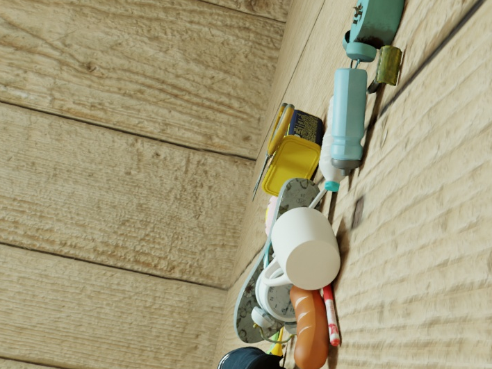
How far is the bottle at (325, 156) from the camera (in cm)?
84.5
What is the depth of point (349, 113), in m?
0.76
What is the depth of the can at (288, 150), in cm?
117.0
